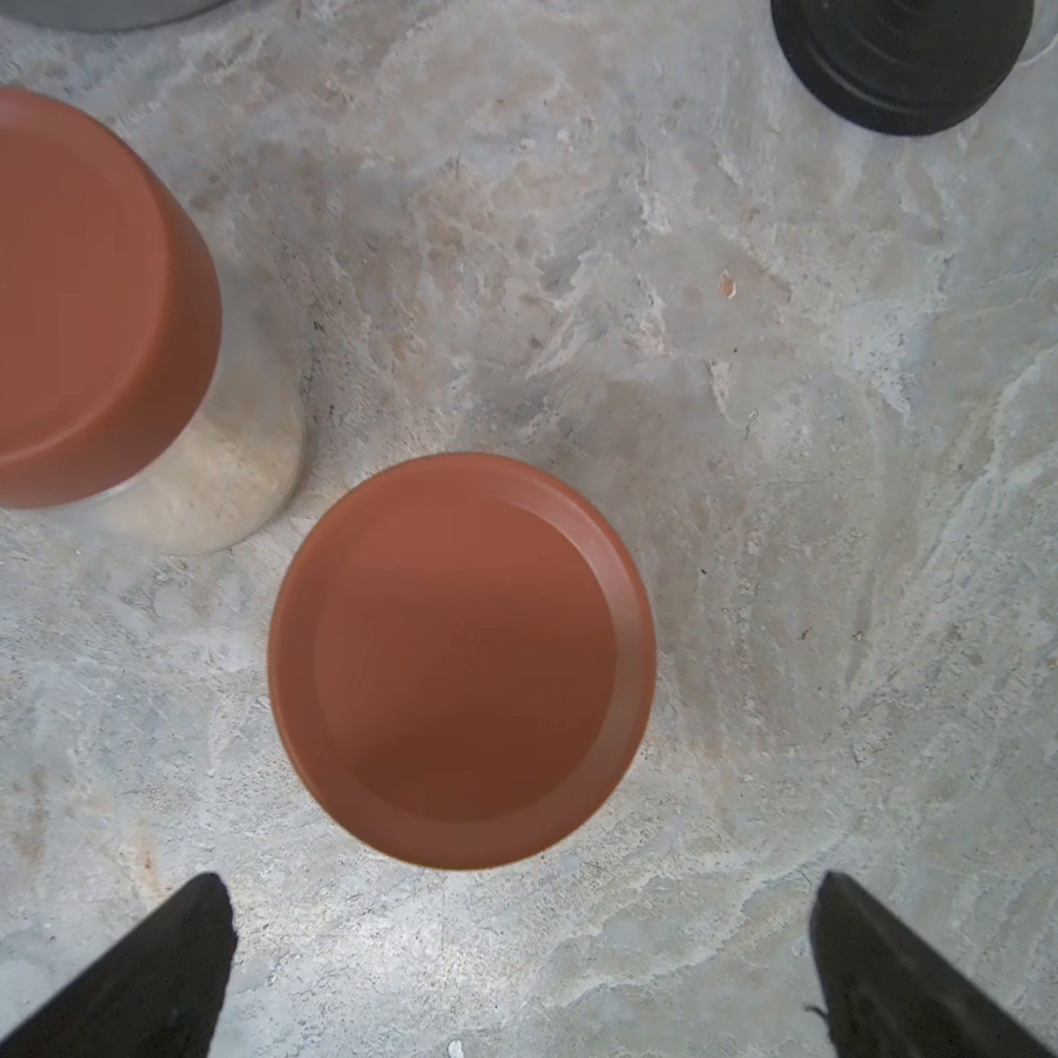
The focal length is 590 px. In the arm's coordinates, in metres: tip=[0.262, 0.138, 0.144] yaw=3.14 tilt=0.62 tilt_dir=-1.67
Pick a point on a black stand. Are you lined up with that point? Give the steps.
Black stand: at (905, 63)
Where the gripper would land if lowered vertically: (506, 850)
Offset right in the image ≈ 0.176 m
Offset up in the image ≈ 0.274 m
Image right, in the arm's axes = (cos(yaw), sin(yaw)) = (cos(3.14), sin(3.14)) = (-1.000, 0.002)
Image up, in the arm's axes = (-sin(yaw), cos(yaw)) = (-0.002, -1.000)
Move = offset right · image right + offset up · image up = 0.176 · (-1.000, 0.002) + 0.274 · (-0.002, -1.000) = (-0.177, -0.274) m
New position = tip + move = (0.262, 0.138) + (-0.177, -0.274) = (0.085, -0.136) m
Distance to move = √((-0.177)² + (-0.274)²) = 0.326 m
Lined up (within 0.02 m)? 0.326 ≥ 0.02, so no
